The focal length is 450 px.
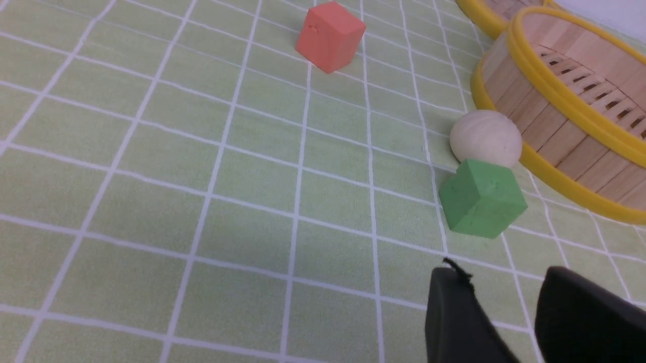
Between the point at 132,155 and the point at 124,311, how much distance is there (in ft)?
0.28

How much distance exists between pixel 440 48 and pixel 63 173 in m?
0.37

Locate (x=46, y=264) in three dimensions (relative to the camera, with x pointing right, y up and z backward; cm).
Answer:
(-11.3, -3.1, -18.5)

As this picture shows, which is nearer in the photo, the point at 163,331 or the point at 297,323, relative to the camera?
the point at 163,331

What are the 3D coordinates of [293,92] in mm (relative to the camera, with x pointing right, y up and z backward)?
(-23, 68, -323)

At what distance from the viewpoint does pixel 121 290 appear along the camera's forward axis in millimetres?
189

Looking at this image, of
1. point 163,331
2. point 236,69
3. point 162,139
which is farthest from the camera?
point 236,69

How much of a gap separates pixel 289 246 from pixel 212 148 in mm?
74

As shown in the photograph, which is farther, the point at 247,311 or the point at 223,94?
the point at 223,94

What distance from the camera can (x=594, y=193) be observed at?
0.35 metres

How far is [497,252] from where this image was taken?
29.1 centimetres

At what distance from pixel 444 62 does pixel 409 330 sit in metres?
0.30

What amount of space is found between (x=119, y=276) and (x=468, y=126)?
0.805 ft

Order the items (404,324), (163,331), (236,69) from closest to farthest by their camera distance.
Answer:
(163,331) < (404,324) < (236,69)

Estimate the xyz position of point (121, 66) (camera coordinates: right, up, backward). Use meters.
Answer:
(-0.123, 0.073, -0.276)

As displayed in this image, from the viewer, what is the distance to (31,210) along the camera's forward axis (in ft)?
0.65

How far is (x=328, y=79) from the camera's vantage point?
13.76 inches

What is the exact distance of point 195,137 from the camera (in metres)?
0.26

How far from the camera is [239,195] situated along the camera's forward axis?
24.4cm

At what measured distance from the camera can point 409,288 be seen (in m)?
0.25

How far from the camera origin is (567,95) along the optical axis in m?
0.34

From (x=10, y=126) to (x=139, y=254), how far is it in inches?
3.69
